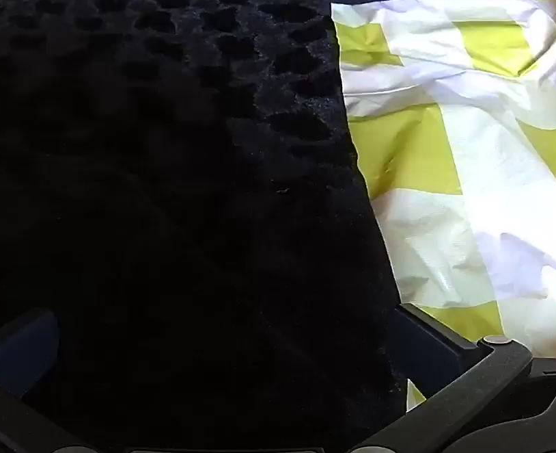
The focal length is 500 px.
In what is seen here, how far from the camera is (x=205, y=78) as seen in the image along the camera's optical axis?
0.281 meters

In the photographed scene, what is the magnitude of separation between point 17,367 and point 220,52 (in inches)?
9.58

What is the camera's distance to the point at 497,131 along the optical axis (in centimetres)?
26.0

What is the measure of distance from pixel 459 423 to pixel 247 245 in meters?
0.142

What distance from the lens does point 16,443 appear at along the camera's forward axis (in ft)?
0.190

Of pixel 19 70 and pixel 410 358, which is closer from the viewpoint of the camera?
pixel 410 358

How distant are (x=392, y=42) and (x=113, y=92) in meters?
0.185

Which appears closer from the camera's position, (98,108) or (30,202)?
(30,202)

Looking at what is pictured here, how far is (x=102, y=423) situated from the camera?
0.481ft

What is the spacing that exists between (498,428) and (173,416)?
11.1 centimetres

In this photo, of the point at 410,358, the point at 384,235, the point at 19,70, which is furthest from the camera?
the point at 19,70

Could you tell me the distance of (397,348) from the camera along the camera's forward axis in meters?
0.130

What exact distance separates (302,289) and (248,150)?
0.272 ft

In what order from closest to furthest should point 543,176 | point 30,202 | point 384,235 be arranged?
point 30,202
point 384,235
point 543,176

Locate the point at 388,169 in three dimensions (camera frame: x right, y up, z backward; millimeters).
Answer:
(54, 27, -241)

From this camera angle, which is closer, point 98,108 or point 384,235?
point 384,235

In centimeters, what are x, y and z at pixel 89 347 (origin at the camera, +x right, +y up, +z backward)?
(-6.2, -4.1, -15.8)

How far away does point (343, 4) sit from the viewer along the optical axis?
34.7cm

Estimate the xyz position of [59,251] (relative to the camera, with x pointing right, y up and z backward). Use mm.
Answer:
(-80, -10, -175)

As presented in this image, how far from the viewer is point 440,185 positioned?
235 mm

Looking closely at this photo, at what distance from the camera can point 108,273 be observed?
6.77 inches

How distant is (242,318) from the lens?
166 millimetres

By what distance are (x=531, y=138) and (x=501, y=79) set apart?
0.192 ft
